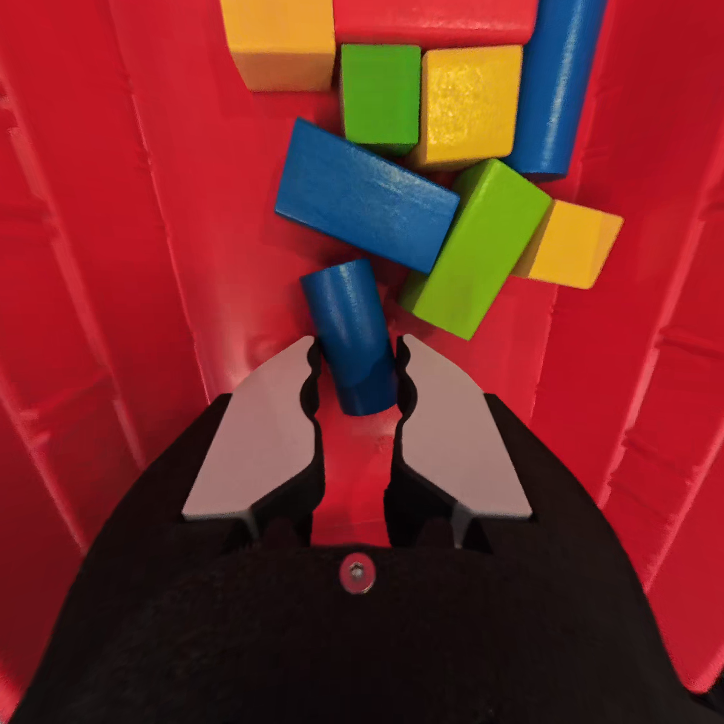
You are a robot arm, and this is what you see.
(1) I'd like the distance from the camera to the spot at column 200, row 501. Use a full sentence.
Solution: In this image, the depth of the spot at column 200, row 501 is roughly 0.063 m.
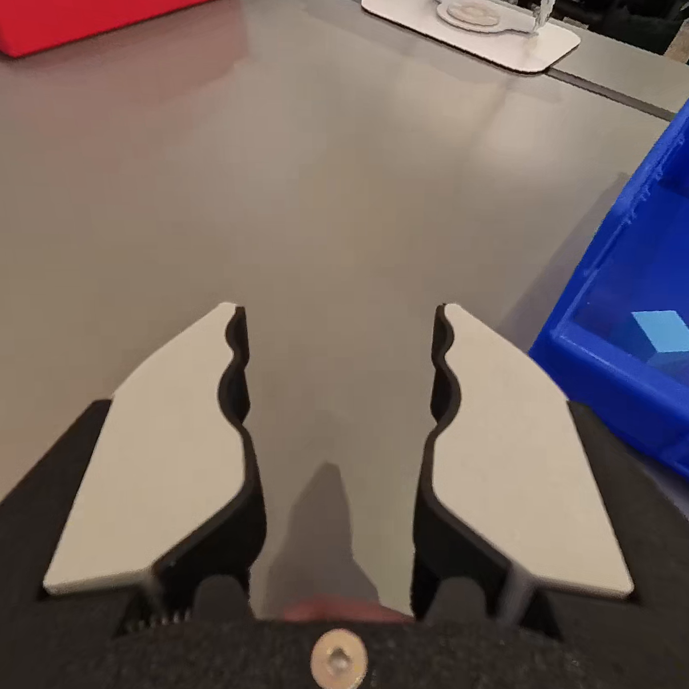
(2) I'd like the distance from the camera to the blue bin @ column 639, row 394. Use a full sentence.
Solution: In this image, the depth of the blue bin @ column 639, row 394 is roughly 0.173 m.
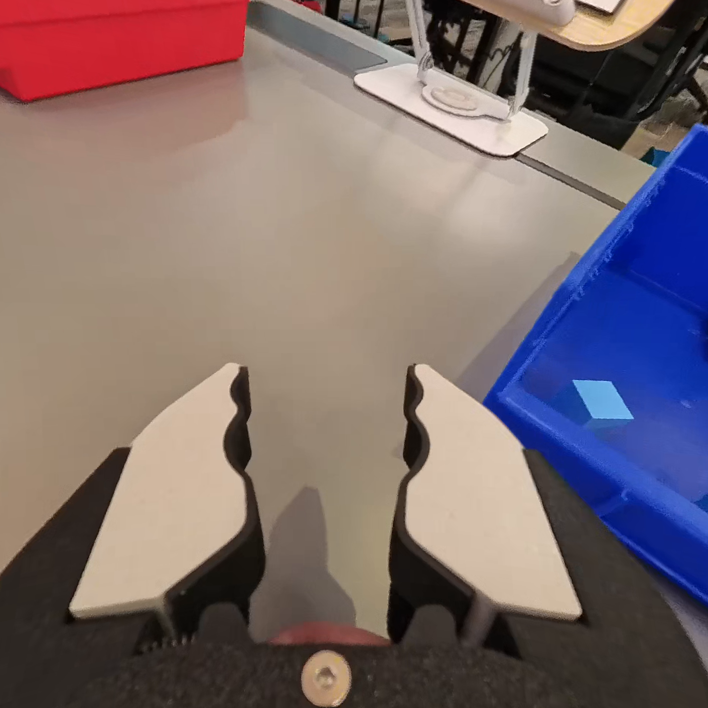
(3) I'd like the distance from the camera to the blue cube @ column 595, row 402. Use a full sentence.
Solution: In this image, the depth of the blue cube @ column 595, row 402 is roughly 0.223 m.
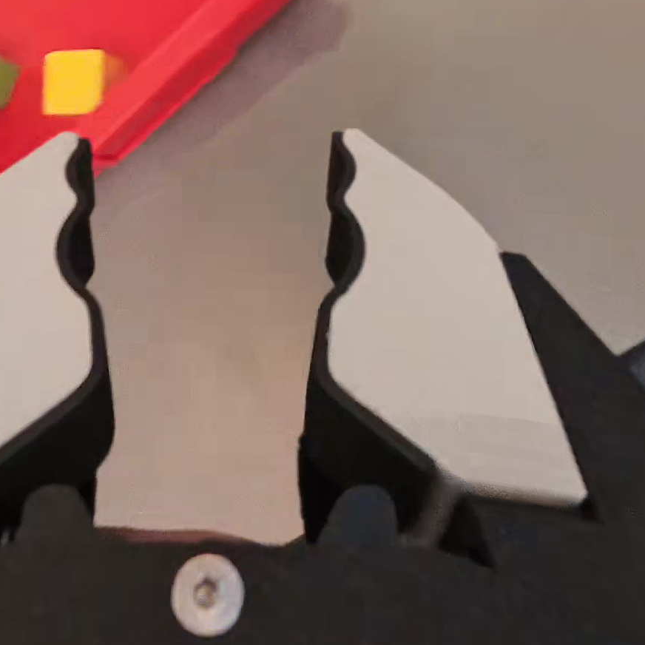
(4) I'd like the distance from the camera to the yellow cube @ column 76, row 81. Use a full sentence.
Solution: In this image, the depth of the yellow cube @ column 76, row 81 is roughly 0.243 m.
